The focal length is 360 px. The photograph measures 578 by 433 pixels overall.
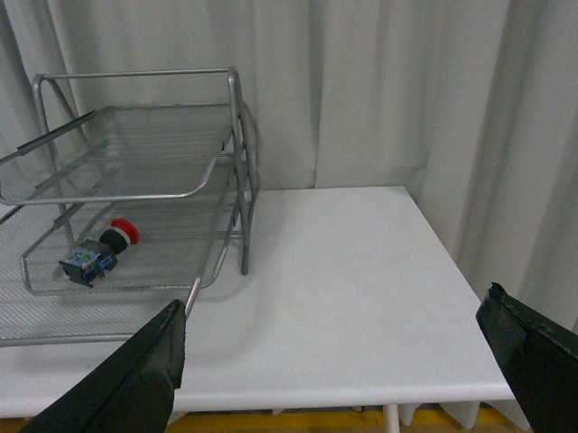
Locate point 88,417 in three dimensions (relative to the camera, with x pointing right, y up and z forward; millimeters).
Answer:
(-35, -34, 61)

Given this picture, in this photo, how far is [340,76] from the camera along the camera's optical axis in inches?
24.78

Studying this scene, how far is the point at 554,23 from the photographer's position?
558 mm

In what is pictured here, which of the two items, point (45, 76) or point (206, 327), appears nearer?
point (206, 327)

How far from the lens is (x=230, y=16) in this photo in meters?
0.57

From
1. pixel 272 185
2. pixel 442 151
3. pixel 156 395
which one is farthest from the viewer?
pixel 272 185

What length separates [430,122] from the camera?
0.67 m

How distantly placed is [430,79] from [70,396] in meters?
0.69

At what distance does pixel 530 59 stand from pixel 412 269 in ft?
1.35

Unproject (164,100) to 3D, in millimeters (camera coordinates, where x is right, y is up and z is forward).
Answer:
(-216, 209, 621)

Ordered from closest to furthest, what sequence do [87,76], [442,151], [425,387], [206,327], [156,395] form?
[156,395] < [425,387] < [206,327] < [87,76] < [442,151]

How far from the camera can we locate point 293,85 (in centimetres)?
64.0

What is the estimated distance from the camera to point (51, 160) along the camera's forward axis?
0.53 m

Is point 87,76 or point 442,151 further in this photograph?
point 442,151

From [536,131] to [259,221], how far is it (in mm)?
516

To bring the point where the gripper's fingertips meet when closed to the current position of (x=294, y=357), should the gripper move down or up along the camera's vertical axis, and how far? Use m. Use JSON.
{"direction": "down", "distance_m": 0.132}

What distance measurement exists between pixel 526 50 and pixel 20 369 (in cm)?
84.8

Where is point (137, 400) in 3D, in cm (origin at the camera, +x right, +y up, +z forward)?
(-3.1, -3.7, 7.4)

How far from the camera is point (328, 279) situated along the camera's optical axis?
51.8 centimetres

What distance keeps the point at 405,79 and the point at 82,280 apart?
23.05 inches

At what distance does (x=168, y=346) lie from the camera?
0.09 m

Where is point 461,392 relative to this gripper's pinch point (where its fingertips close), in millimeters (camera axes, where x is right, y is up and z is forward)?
(166, -152, 260)

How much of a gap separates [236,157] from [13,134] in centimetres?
45.0

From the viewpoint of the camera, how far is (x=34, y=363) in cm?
40.2

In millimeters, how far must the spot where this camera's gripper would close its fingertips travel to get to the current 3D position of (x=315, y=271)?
439

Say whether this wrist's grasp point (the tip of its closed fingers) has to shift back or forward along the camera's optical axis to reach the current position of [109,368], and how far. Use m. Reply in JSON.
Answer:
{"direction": "back", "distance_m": 0.028}

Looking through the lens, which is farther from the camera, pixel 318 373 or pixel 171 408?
pixel 318 373
